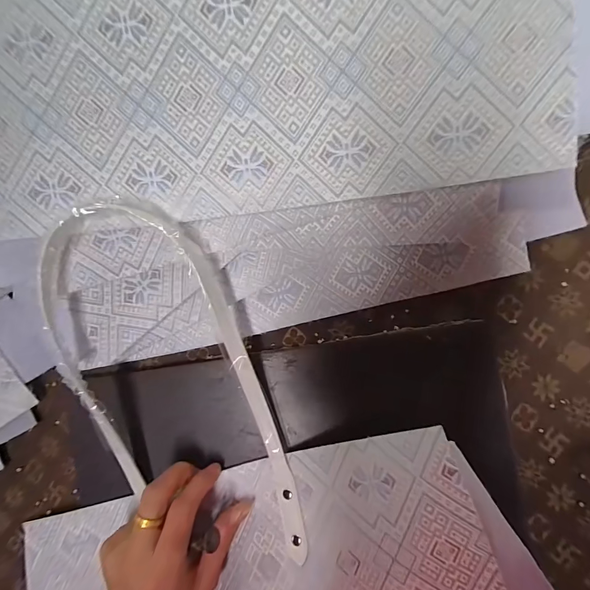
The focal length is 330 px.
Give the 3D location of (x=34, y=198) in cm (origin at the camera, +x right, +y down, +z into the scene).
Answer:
(-19.4, -7.2, 24.4)

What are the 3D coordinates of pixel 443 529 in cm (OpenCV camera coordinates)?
(10.5, 16.5, 23.0)

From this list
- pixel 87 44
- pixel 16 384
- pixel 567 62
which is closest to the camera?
pixel 567 62

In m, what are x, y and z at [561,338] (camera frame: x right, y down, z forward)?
(0.225, 0.036, 0.276)

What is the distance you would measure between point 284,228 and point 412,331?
14.3 centimetres

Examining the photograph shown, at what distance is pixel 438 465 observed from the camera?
0.233 meters

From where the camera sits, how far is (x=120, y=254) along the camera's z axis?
26.0 cm

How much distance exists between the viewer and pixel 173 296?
271mm

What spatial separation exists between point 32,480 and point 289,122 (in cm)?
41.5

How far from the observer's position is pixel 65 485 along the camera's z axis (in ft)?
1.069

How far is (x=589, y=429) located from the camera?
0.896ft

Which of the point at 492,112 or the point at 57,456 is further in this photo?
the point at 57,456

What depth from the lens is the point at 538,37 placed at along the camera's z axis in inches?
7.98

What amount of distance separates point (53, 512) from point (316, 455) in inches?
10.77

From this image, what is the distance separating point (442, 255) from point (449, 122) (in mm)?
106

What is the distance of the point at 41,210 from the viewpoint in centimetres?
24.7

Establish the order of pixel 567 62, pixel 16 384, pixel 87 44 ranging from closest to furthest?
pixel 567 62, pixel 87 44, pixel 16 384

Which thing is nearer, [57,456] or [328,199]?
[328,199]

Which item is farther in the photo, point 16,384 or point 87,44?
point 16,384

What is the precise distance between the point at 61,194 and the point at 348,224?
21.9 centimetres

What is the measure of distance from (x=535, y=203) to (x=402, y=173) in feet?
0.423

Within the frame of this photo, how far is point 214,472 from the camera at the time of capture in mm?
291

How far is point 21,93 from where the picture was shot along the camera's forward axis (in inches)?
9.30
